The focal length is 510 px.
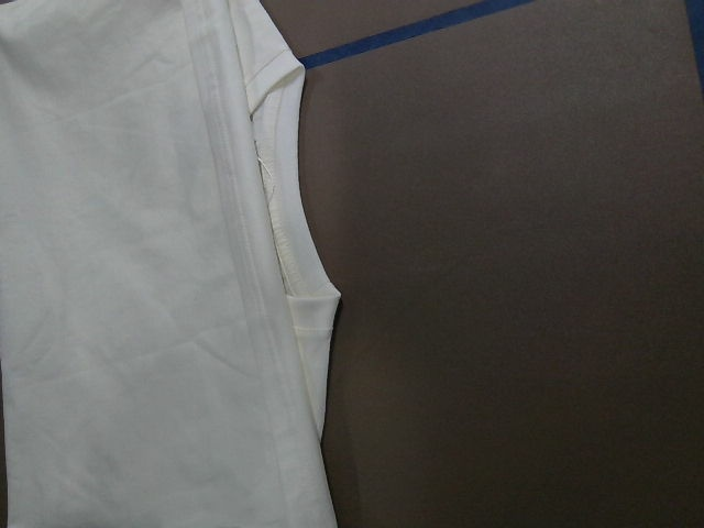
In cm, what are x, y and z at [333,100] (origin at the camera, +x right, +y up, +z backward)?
(-1.4, 11.2, -35.3)

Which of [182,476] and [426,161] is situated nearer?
[426,161]

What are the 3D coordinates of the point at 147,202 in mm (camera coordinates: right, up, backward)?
(-162, 47, -402)

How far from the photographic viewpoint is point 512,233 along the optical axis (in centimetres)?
30.0

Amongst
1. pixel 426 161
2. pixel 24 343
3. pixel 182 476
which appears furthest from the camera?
pixel 24 343

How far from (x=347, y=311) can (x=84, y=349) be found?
0.229 m

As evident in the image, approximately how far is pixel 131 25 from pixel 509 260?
37.1 cm

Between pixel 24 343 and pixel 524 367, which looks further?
pixel 24 343

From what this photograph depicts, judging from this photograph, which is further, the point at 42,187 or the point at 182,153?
the point at 42,187

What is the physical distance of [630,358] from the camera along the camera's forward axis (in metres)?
0.270

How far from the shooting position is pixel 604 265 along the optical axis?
11.01 inches

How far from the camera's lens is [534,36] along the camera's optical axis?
1.008 feet

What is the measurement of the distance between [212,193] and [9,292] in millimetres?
230

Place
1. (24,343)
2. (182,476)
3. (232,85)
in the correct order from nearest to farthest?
(182,476) → (232,85) → (24,343)

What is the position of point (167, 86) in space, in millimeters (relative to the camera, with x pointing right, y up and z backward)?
(-150, 142, -409)

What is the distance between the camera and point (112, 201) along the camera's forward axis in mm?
416

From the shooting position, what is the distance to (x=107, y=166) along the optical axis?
0.424m

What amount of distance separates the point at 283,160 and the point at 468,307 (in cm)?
16.5

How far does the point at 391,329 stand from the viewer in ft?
1.052

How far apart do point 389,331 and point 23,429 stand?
1.091 ft

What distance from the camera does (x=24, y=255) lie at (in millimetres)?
449

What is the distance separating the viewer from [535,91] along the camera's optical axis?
0.995 feet

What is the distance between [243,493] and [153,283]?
0.168 meters
